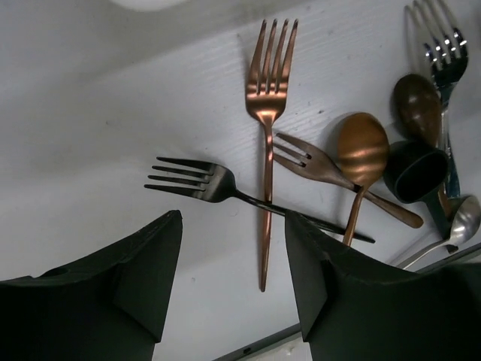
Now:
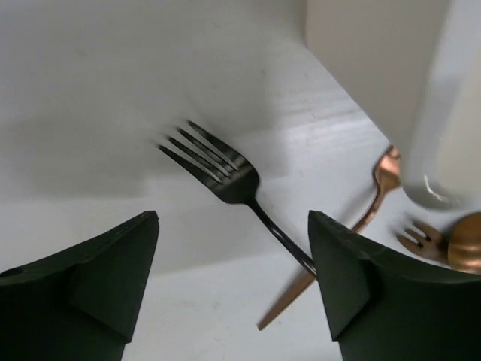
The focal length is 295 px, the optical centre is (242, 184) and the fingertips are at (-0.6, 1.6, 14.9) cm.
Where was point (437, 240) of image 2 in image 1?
[319, 156]
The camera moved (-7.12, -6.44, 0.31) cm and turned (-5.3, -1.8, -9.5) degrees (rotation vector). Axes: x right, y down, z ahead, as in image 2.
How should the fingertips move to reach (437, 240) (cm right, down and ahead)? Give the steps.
In image 1: (319, 156)
Lens distortion: small
Without the rotation = (319, 156) rotated by (5.3, 1.8, 9.5) degrees = (336, 142)
Shift in x = 336 - 437 = -101 px
Pixels from centre = 336 - 242 = 94 px
Depth = (focal length * move right - pixels from centre * move ahead) / shift = (295 * (-7.12) - 94 * 0.31) / (-101) = (-2100.4 - 29.14) / (-101) = -2129.54 / (-101) = 21.1 cm
Right of the camera ≈ 14.1 cm
Down from the camera ≈ 4.0 cm
From the fingertips = (right, down, depth) - fingertips = (14.1, 4.0, 21.1) - (-0.6, 1.6, 14.9) = (14.7, 2.4, 6.2) cm
Between the fingers? no
